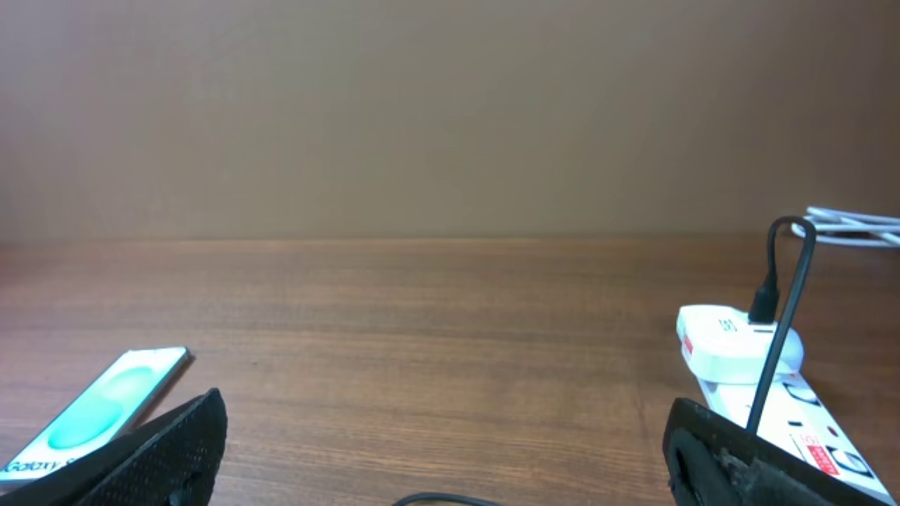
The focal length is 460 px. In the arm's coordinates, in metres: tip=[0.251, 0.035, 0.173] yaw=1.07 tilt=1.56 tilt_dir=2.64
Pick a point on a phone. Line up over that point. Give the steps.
Phone: pixel (120, 394)
Going straight down, the gripper lands: below the image
Gap right in the image: about -0.294 m
Gap up in the image: about 0.222 m
Image right, in the arm's axes = (cos(yaw), sin(yaw)) = (cos(1.07), sin(1.07)) = (0.480, 0.877)
Image up, in the arm's axes = (-sin(yaw), cos(yaw)) = (-0.877, 0.480)
Move = gap right * image right + gap up * image up = -0.294 * (0.480, 0.877) + 0.222 * (-0.877, 0.480) = (-0.336, -0.151) m
Target = tip + move = (0.251, 0.035) + (-0.336, -0.151) = (-0.085, -0.116) m
Length of the move = sqrt((-0.336)^2 + (-0.151)^2) = 0.368 m
Already lined up (within 0.02 m)? 0.368 >= 0.02, so no
